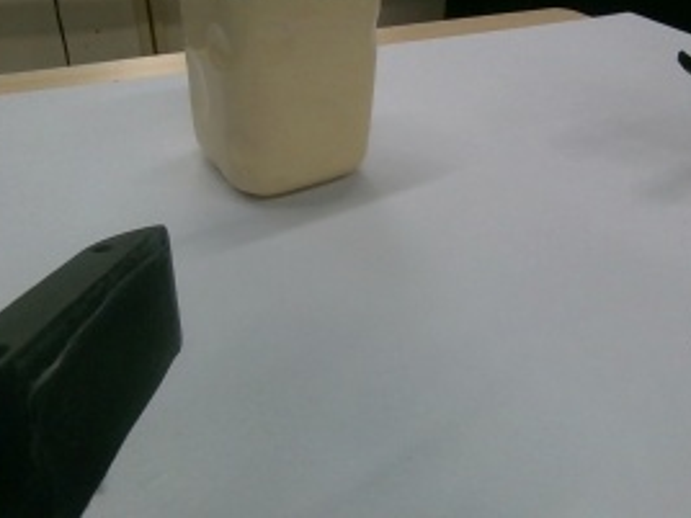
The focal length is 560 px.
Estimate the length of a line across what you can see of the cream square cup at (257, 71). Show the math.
True size ~ 9.7 cm
Opposite edges: (189, 75), (375, 66)
Size in the image = sqrt((375 - 189)**2 + (75 - 66)**2) = 186 px
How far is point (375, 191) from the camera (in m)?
0.318
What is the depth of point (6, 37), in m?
1.229
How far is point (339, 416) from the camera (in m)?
0.198
